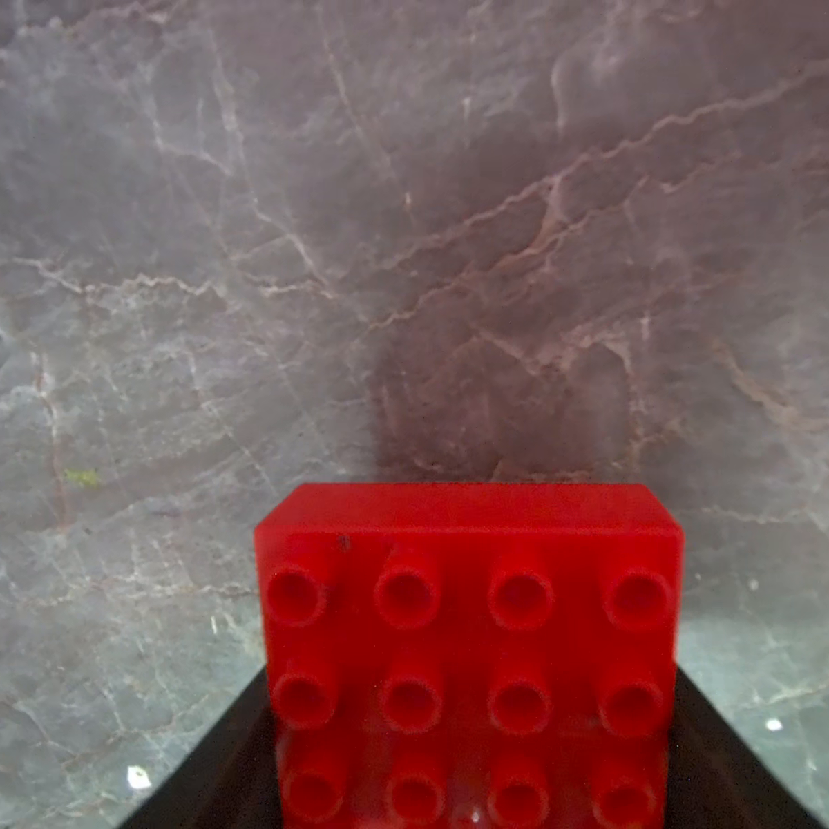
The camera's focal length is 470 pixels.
> Estimate the sideways and vertical offset of the red lego brick at pixel (x=473, y=611) from the gripper's line of sight.
0.0 centimeters to the left, 3.0 centimeters up
